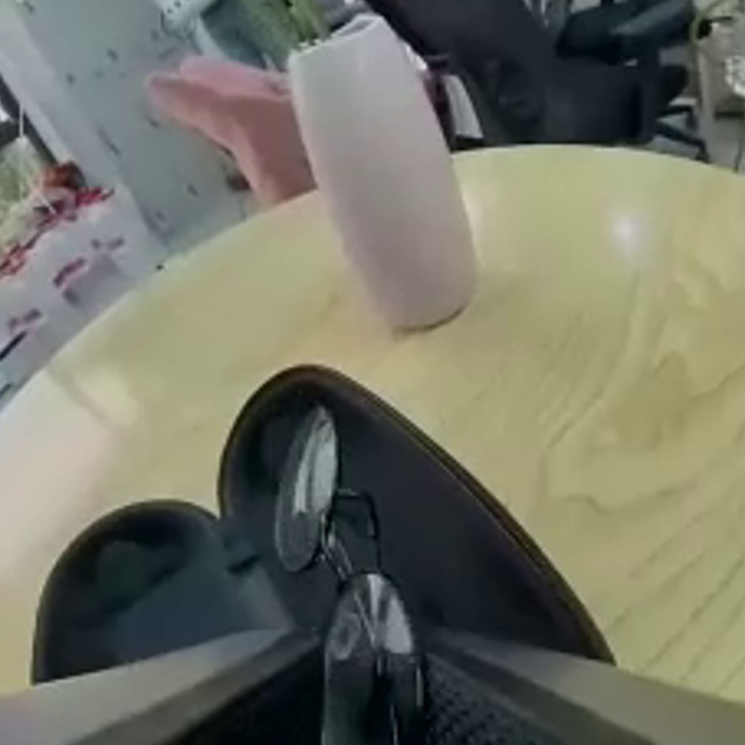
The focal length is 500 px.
the white vase at column 369, row 129 physical width ... 0.051 metres
